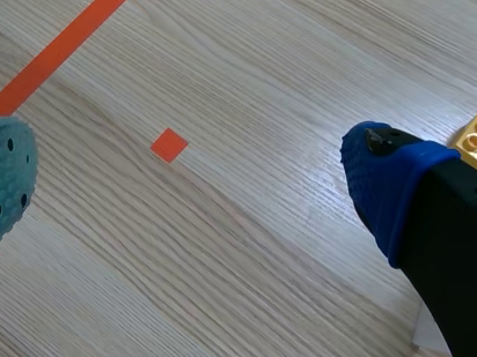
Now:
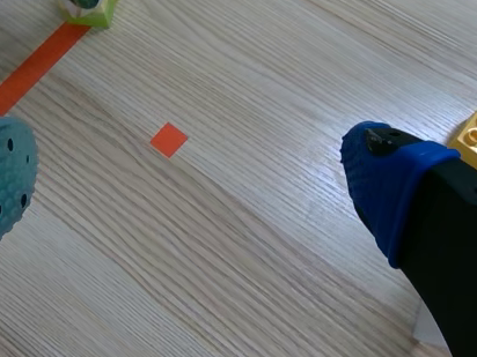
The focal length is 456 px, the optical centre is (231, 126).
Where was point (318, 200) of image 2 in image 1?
[318, 205]
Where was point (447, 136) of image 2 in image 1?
[446, 142]
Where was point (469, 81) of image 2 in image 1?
[468, 87]
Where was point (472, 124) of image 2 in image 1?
[471, 129]
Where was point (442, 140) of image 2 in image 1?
[442, 143]
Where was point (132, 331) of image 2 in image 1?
[132, 336]
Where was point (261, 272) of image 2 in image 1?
[260, 277]
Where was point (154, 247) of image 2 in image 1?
[154, 253]
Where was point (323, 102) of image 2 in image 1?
[323, 107]
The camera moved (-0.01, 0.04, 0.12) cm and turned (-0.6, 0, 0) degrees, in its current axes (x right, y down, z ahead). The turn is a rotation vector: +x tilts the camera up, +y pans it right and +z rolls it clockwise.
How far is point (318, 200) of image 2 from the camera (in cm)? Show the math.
Same point in image 1: (318, 205)
Lens distortion: small
Corrected for the turn = (318, 205) rotated by (0.6, 0, 0) degrees = (318, 200)
Parallax in x = 318 − 318 = 0 px, too small to triangulate
Depth by eye ≈ 30.2 cm
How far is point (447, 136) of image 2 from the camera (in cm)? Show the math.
Same point in image 1: (446, 142)
Lens distortion: small
Corrected for the turn = (446, 142) rotated by (0.6, 0, 0) degrees = (446, 137)
Parallax in x = 446 − 447 = -1 px, too small to triangulate
Depth by eye ≈ 32.0 cm
